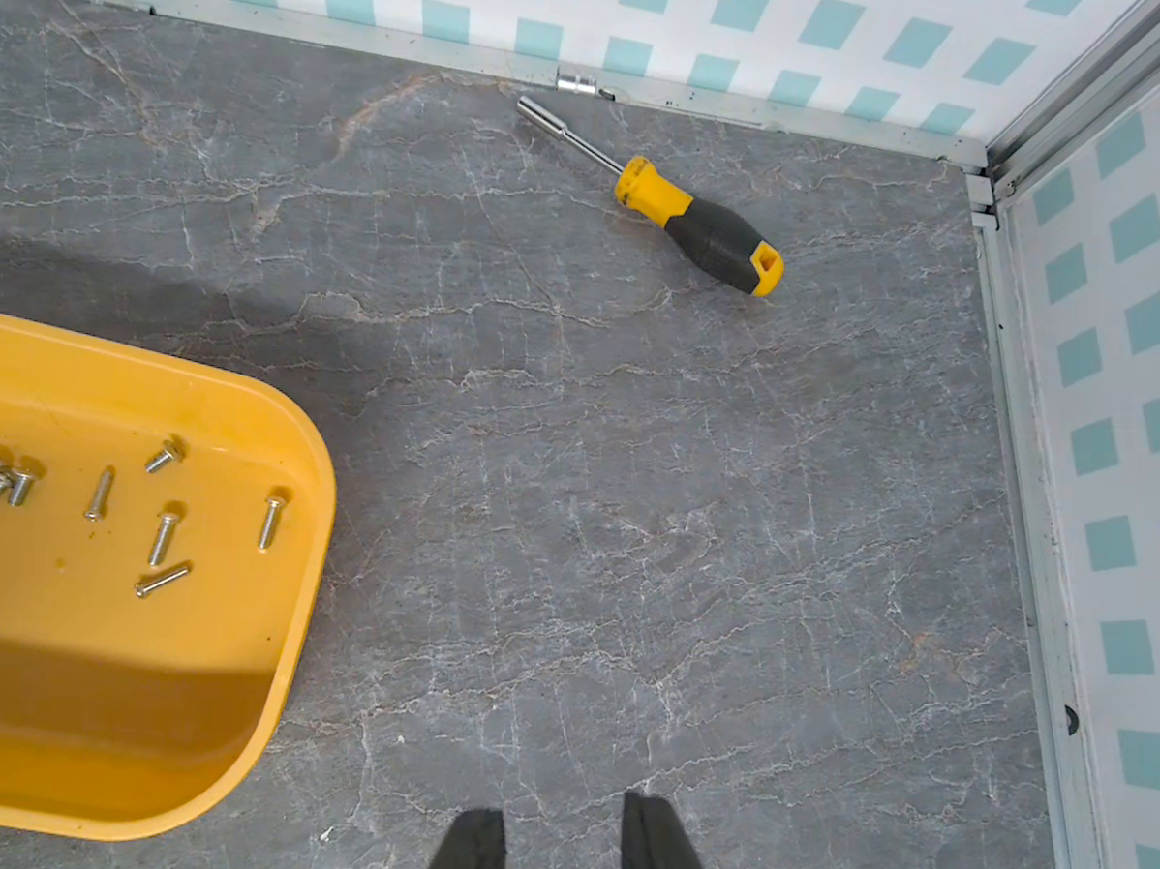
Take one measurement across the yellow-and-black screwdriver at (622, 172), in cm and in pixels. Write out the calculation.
Actual size ≈ 19.0 cm
Edges: (519, 98), (777, 283)
Size in pixels = sqrt((777 - 519)^2 + (283 - 98)^2) = 317 px
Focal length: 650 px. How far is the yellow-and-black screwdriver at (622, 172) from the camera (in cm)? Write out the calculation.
Distance = focal length * actual size / size in pixels = 650 * 19.0 / 317 = 39.0 cm
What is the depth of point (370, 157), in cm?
38.2
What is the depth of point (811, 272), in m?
0.421
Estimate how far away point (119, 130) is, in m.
0.358
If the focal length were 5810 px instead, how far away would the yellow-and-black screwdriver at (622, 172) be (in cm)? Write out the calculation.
Distance = focal length * actual size / size in pixels = 5810 * 19.0 / 317 = 348.2 cm
